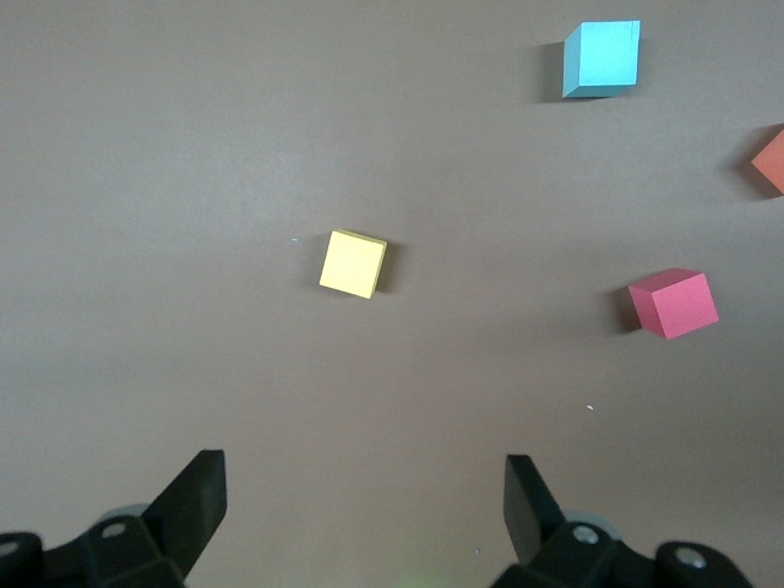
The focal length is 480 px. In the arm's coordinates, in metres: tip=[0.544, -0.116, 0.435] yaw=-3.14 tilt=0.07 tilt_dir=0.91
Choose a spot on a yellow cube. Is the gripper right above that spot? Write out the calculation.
Yellow cube: at (355, 256)
Where the gripper would land: (403, 297)
Gap right in the picture ~ -0.051 m
Gap up in the picture ~ 0.055 m
Picture right, in the arm's axes = (cos(yaw), sin(yaw)) = (cos(-3.14), sin(-3.14)) = (-1.000, -0.002)
Picture up, in the arm's axes = (-sin(yaw), cos(yaw)) = (0.002, -1.000)
Move = gap right * picture right + gap up * picture up = -0.051 * (-1.000, -0.002) + 0.055 * (0.002, -1.000) = (0.051, -0.055) m
New position = tip + move = (0.544, -0.116) + (0.051, -0.055) = (0.595, -0.171) m
Length of the move = sqrt(0.051**2 + (-0.055)**2) = 0.075 m
Lined up (within 0.02 m)? 0.075 >= 0.02, so no
